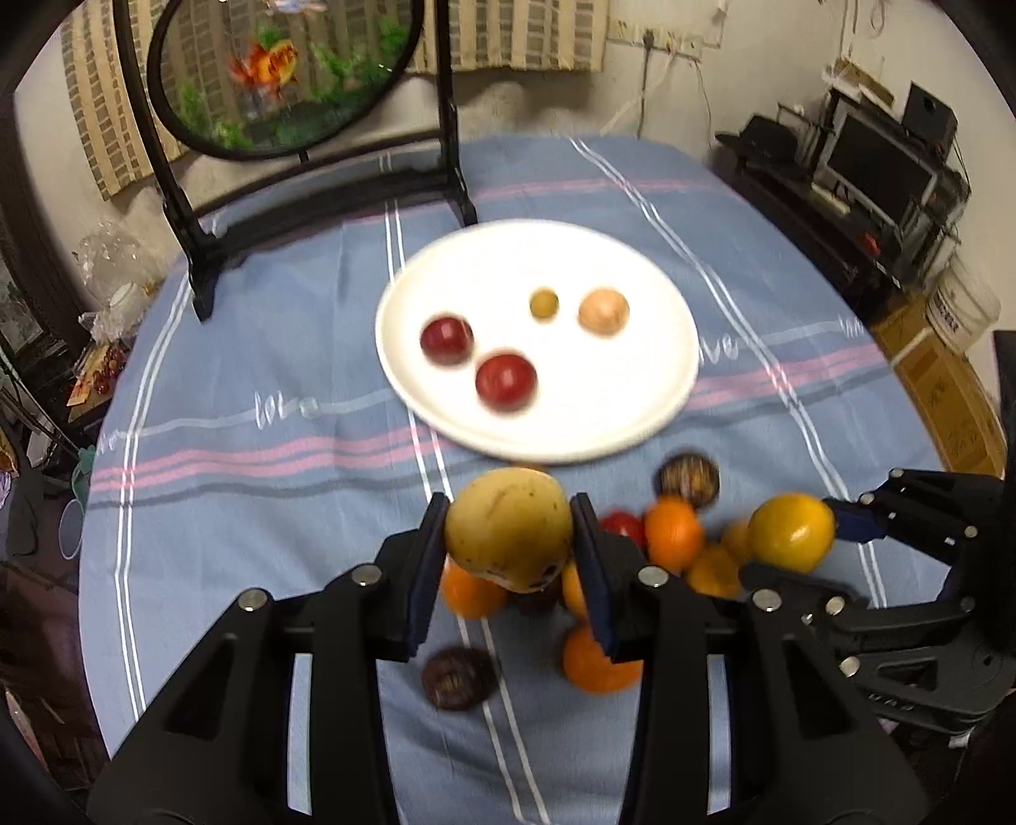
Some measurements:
Operator: the yellow-green fruit located at (508, 527), width
Measure in centimeters.
Robot: 3.5 cm.
Operator: Which of the white plate and the dark wrinkled fruit located at (459, 676) is the camera farther from?
Robot: The white plate.
Operator: How much distance separates the camera from the yellow-green fruit located at (508, 527)? Measure in centimeters.
Robot: 9.7 cm.
